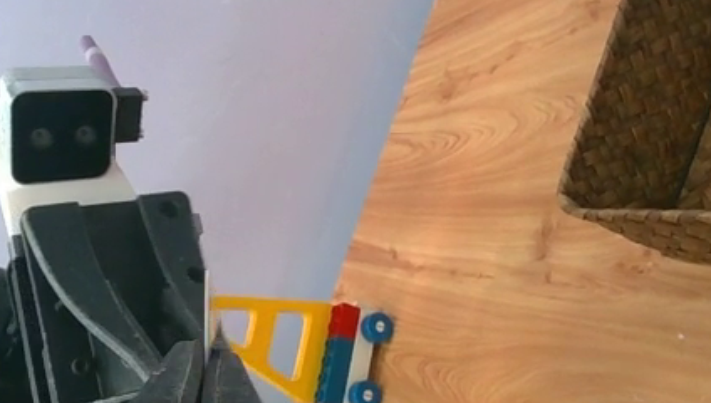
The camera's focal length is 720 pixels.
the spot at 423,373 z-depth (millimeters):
591
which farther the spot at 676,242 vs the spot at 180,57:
spot at 180,57
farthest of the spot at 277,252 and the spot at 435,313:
spot at 277,252
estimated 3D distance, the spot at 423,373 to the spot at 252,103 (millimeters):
388
